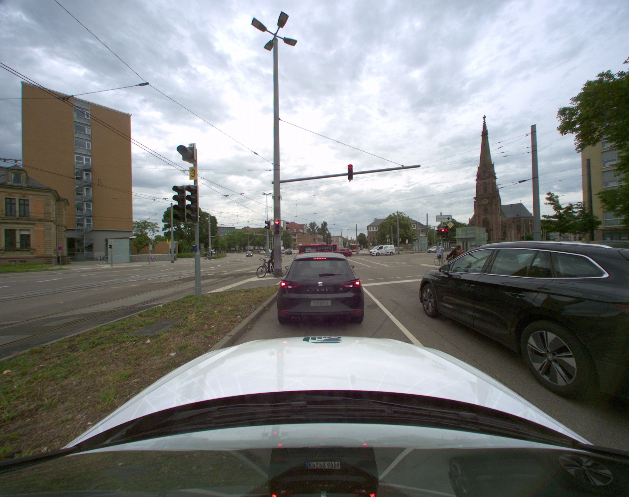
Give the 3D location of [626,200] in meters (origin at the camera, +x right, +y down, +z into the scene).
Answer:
(31.34, -4.69, 23.98)

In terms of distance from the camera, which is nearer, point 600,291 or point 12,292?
point 600,291

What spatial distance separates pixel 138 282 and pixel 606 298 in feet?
55.4

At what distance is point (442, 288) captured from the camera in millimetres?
4593

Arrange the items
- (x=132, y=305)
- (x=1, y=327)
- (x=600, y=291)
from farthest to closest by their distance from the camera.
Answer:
1. (x=132, y=305)
2. (x=1, y=327)
3. (x=600, y=291)

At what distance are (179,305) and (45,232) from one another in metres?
43.9

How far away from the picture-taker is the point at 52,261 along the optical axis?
33.6m

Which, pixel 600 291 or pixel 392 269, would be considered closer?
pixel 600 291

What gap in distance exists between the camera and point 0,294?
1031cm

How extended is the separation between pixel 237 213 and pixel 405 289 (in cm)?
2929

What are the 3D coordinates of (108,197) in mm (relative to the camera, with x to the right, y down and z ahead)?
(-52676, -12171, 58947)

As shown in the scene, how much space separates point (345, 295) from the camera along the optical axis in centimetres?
433

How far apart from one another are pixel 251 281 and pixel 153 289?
417 centimetres

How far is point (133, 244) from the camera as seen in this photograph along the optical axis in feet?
203

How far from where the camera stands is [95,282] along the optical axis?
1422 centimetres

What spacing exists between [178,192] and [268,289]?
411 cm

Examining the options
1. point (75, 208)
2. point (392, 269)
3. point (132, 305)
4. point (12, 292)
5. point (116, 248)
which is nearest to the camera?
point (132, 305)

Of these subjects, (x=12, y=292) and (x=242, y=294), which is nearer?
(x=242, y=294)

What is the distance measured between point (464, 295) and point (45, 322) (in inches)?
355

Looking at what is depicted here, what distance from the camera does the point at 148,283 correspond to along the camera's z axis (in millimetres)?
12038

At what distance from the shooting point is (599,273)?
222cm

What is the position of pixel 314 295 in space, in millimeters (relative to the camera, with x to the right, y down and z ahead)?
(-76, 857, 4248)

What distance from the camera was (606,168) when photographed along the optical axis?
1274 inches
